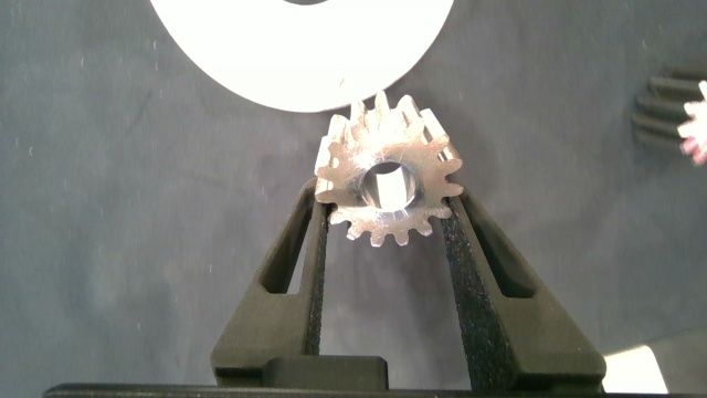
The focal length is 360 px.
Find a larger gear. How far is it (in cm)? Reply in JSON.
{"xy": [389, 159], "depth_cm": 9.8}
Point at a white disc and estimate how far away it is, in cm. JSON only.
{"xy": [303, 59], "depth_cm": 16.7}
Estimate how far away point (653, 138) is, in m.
0.195
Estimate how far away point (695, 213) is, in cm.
22.2
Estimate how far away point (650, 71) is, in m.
0.187
